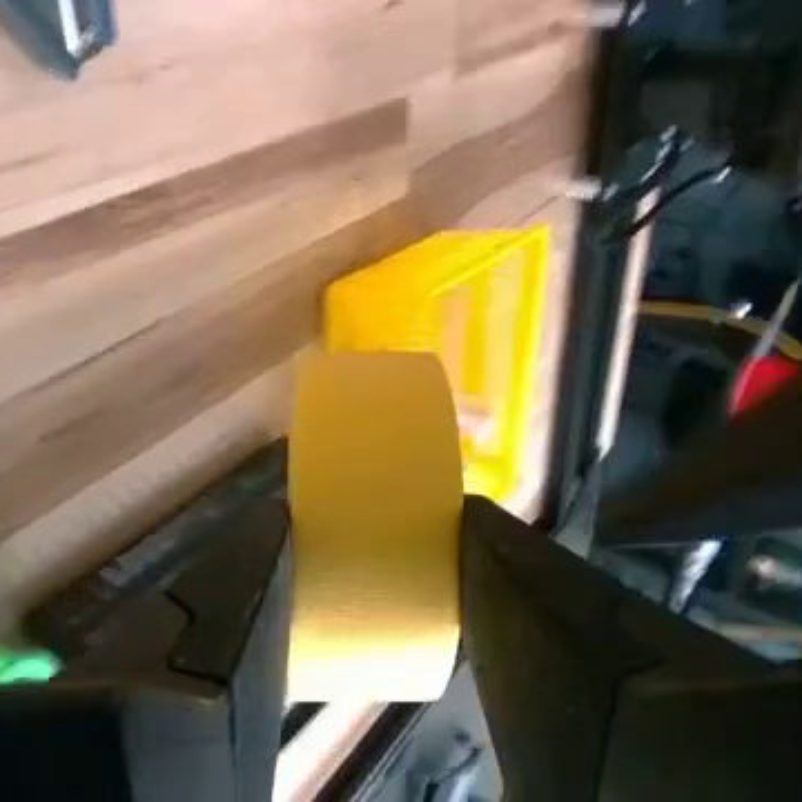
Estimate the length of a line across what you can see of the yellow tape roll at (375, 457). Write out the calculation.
Physical size ≈ 5.3 cm
Edges: (374, 701), (377, 353)
Size in pixels = √((377 - 374)² + (701 - 353)²) = 348 px
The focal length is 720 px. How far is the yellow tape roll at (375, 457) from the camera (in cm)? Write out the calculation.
Depth = focal length × physical size / size in pixels = 720 × 5.3 / 348 = 11.0 cm
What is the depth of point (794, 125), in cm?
39.5
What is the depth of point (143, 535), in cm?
26.7
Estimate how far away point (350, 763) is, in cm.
48.3
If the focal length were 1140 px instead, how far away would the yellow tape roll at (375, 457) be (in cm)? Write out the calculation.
Depth = focal length × physical size / size in pixels = 1140 × 5.3 / 348 = 17.4 cm
